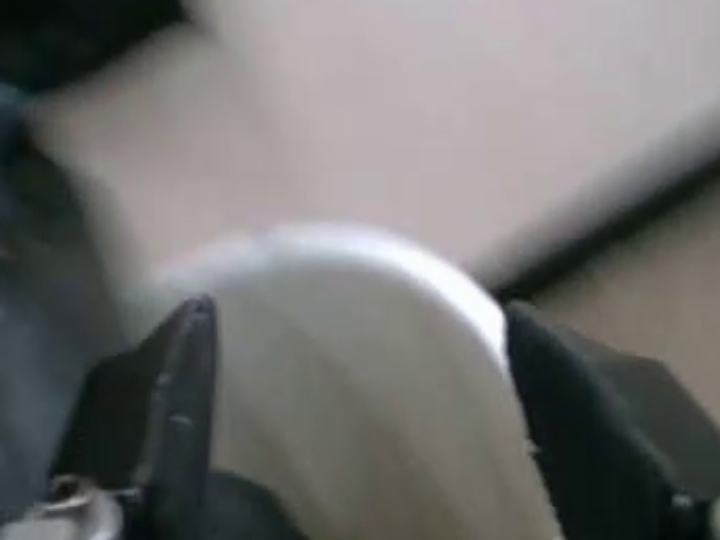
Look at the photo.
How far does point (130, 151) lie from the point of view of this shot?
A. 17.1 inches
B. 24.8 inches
A.
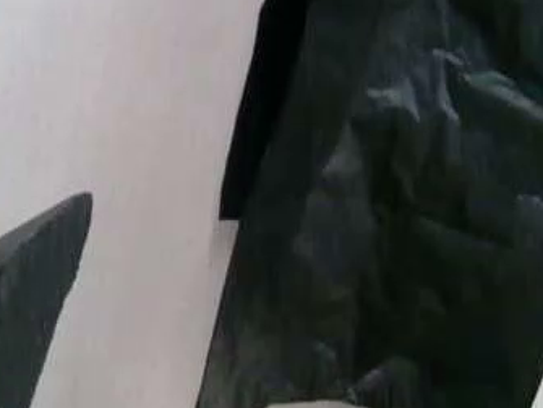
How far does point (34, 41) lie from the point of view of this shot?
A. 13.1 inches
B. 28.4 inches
A.
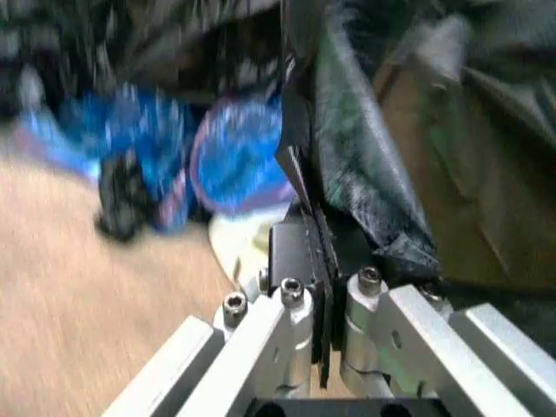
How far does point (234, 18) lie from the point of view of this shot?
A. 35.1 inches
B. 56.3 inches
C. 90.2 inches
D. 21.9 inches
D.
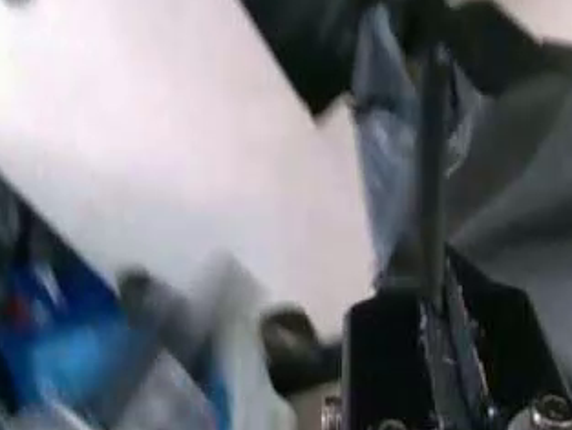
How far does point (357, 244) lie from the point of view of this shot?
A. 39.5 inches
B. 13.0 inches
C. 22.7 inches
C.
